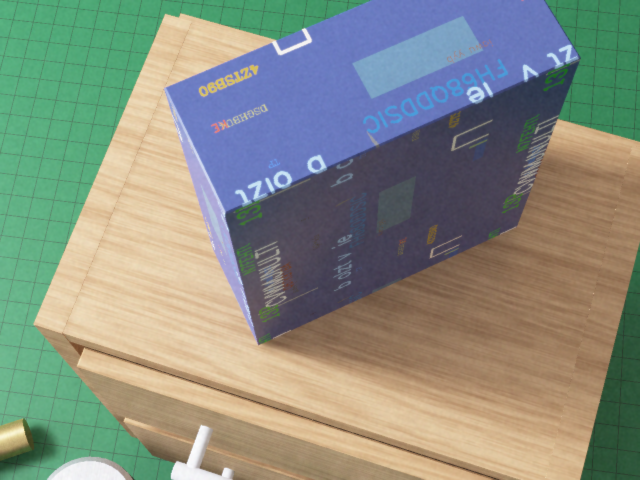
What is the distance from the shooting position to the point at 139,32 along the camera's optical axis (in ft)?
3.59

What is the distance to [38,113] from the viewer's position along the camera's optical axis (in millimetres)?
1067

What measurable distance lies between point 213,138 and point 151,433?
0.39 metres

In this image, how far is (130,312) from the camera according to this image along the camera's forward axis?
26.10 inches

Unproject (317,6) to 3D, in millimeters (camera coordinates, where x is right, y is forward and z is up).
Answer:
(-2, 1100, 216)

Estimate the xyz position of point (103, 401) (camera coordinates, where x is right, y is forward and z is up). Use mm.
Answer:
(-153, 839, -114)

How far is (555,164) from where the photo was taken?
2.261 ft

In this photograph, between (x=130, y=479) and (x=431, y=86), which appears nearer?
(x=431, y=86)

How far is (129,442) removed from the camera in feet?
3.16

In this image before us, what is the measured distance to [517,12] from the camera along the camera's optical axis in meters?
0.50

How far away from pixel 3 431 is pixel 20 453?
0.074 feet

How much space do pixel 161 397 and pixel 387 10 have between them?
0.28 metres

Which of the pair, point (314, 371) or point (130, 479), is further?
point (130, 479)

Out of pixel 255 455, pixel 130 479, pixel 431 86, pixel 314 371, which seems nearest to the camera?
pixel 431 86

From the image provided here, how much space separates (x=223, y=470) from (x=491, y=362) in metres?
0.30

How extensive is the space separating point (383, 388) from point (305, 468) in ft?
0.42

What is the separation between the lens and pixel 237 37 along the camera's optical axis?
28.44 inches

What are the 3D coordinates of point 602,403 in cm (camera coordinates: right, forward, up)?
(22.9, 96.6, -13.3)

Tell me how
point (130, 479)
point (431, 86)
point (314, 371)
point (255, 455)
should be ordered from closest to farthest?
point (431, 86)
point (314, 371)
point (255, 455)
point (130, 479)

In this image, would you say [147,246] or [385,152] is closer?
[385,152]

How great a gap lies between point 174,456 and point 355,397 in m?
0.30

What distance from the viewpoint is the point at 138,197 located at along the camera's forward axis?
687mm

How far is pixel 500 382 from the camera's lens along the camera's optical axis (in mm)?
645
